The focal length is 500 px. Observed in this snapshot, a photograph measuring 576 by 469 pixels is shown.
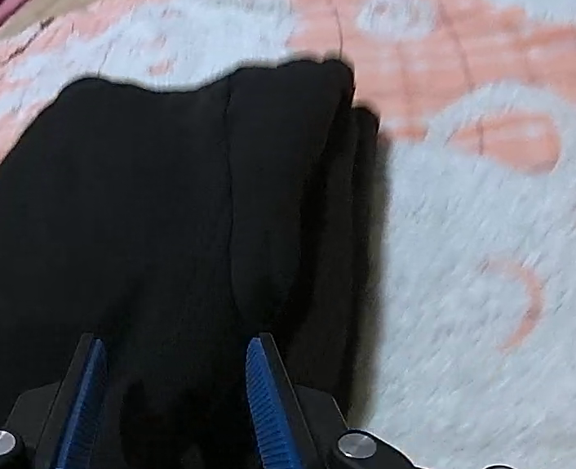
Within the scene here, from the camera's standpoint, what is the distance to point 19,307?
0.165m

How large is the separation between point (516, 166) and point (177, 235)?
0.542 ft

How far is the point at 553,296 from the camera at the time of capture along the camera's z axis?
179mm

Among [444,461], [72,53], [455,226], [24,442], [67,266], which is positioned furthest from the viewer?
[72,53]

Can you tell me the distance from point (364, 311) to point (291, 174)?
64 mm

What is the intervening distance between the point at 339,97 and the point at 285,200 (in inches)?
2.55

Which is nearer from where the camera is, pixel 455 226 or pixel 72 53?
pixel 455 226

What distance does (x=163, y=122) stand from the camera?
223mm

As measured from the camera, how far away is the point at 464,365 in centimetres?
17.3

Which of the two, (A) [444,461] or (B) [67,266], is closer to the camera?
(A) [444,461]

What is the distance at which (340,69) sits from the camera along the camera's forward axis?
0.723ft

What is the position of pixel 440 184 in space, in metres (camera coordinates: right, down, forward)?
(0.075, -0.023, 0.235)

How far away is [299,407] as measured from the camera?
3.64 inches

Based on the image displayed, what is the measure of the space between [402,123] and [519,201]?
8.4 centimetres

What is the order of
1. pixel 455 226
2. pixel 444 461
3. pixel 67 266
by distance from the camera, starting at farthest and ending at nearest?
pixel 455 226, pixel 67 266, pixel 444 461

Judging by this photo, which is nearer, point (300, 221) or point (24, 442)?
point (24, 442)

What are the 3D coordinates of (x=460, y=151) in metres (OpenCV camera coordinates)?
(0.090, -0.041, 0.245)

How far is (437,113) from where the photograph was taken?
268mm

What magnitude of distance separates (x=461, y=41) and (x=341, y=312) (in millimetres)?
226

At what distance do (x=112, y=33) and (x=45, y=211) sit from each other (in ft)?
1.169

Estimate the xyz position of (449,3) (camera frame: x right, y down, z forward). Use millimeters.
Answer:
(131, -170, 342)

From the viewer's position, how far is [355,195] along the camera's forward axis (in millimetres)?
230

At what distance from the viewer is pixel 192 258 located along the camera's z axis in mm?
162
